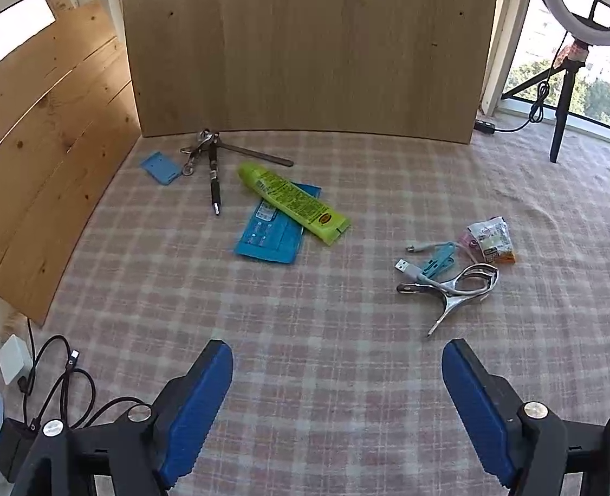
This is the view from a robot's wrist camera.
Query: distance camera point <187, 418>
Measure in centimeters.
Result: 7.5 centimeters
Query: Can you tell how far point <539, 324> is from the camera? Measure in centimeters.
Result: 28.1 centimeters
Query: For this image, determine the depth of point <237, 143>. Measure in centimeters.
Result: 47.5 centimeters
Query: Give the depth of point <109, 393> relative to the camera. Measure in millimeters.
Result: 264 millimeters
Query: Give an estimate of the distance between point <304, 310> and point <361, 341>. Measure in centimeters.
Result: 6.1 centimeters
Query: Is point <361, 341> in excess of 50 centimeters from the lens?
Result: No
